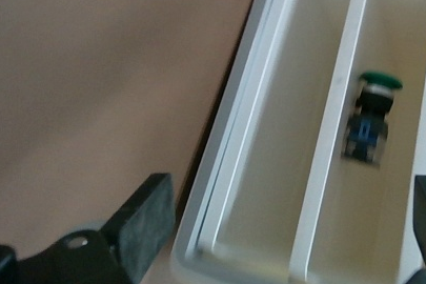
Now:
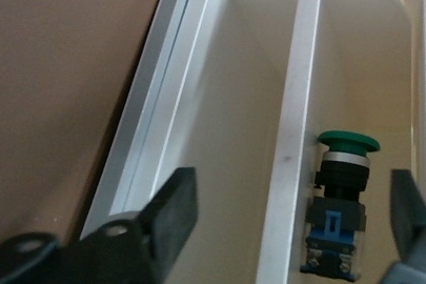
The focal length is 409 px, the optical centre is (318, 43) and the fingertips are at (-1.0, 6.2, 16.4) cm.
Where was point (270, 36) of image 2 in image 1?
[332, 3]
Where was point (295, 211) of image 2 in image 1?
[339, 122]
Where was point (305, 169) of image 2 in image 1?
[349, 96]
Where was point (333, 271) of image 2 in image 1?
[362, 157]
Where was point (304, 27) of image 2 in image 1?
[357, 1]
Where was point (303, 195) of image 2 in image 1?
[346, 111]
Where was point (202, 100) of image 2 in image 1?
[285, 48]
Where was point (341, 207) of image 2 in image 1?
[371, 120]
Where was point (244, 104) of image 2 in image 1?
[309, 54]
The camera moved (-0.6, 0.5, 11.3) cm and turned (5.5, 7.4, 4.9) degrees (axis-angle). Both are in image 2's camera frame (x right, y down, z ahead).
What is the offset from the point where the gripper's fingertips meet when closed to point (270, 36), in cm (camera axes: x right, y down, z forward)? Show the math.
In image 1: (332, 3)
Lens distortion: small
Without the rotation = (332, 3) rotated by (-5.5, -7.4, -4.9) degrees = (277, 44)
Shift in y = 44 - 36 = 8 px, too small to triangulate
Depth by eye: about 32.3 cm
Right of the camera = (x - centre x) * depth / focal length = (270 - 318) * 32.3 / 409 = -3.8 cm
Down from the camera = (y - centre y) * depth / focal length = (36 - 43) * 32.3 / 409 = -0.6 cm
From the fingertips = (right, down, depth) - fingertips = (-3.8, -0.6, 32.3) - (-1.0, 6.2, 16.4) = (-2.8, -6.8, 15.9) cm
Between the fingers? no
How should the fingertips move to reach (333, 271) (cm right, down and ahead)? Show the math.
In image 1: (362, 157)
Lens distortion: small
Without the rotation = (362, 157) rotated by (-5.5, -7.4, -4.9) degrees = (321, 198)
Shift in y = 198 - 271 = -73 px
Pixels from centre = 198 - 43 = 155 px
Depth = (focal length * move down - pixels from centre * move ahead) / shift = (409 * 0.5 - 155 * 11.3) / (-73) = (204.5 - 1751.5) / (-73) = -1547 / (-73) = 21.2 cm
Right of the camera: about 0.8 cm
Down from the camera: about 12.0 cm
From the fingertips = (right, down, depth) - fingertips = (0.8, 12.0, 21.2) - (-1.0, 6.2, 16.4) = (1.8, 5.8, 4.8) cm
Between the fingers? no
